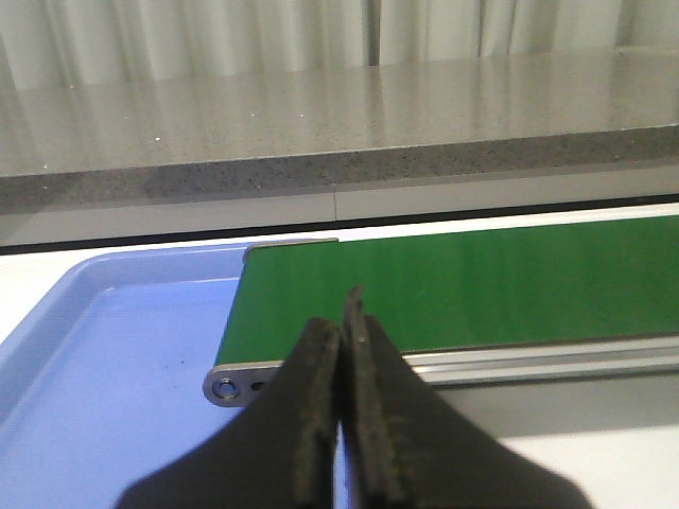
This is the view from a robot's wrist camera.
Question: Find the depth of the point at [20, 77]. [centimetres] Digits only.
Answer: 110.7

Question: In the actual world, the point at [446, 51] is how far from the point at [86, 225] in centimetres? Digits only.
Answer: 85.2

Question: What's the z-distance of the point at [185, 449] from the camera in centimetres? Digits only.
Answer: 33.0

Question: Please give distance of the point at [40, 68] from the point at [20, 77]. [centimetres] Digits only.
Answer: 4.6

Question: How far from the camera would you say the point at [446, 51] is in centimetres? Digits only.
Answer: 115.2

